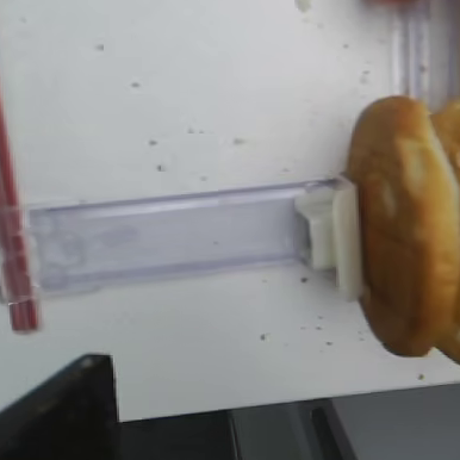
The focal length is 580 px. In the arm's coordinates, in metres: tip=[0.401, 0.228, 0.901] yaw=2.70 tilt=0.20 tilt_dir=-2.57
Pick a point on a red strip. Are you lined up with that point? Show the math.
Red strip: at (12, 268)
Spot straight below the gripper: (262, 259)
Error right in the image ≈ -0.102 m
Error up in the image ≈ -0.001 m
Image right, in the arm's axes = (cos(yaw), sin(yaw)) = (cos(2.70), sin(2.70)) = (-0.904, 0.427)
Image up, in the arm's axes = (-sin(yaw), cos(yaw)) = (-0.427, -0.904)
Move = error right × image right + error up × image up = -0.102 × (-0.904, 0.427) + (-0.001) × (-0.427, -0.904) = (0.093, -0.043) m
Target = tip + move = (0.401, 0.228) + (0.093, -0.043) = (0.494, 0.185) m
Distance to move = √(0.093² + (-0.043)²) = 0.102 m
Lined up (within 0.02 m)? 0.102 ≥ 0.02, so no
